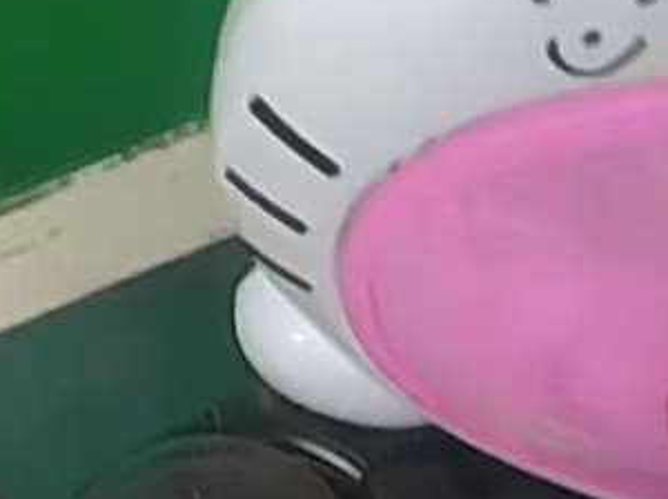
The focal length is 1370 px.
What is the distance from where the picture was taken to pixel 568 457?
13.76 inches

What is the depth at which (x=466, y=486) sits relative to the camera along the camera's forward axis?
405mm

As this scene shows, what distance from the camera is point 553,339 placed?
0.973 ft

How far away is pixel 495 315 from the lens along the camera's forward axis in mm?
305

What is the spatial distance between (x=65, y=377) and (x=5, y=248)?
0.153 feet

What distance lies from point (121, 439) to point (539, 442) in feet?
0.439

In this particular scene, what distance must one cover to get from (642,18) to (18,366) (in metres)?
0.255

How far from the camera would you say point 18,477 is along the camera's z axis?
41.0 centimetres

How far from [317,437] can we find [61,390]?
0.264 feet

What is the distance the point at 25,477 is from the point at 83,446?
0.020 meters

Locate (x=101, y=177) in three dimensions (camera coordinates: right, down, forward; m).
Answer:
(-0.073, -0.023, 0.432)

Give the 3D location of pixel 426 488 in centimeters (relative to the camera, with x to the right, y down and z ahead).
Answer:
(2.7, 7.0, 40.2)

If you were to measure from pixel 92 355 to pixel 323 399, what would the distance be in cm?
7.7

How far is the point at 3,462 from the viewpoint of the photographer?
16.16 inches

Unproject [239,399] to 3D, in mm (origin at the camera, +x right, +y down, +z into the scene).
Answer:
(-29, 46, 414)

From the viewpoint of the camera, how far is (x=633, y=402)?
0.300m

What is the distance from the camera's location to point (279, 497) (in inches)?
15.33

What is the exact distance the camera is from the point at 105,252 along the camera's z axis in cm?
42.7
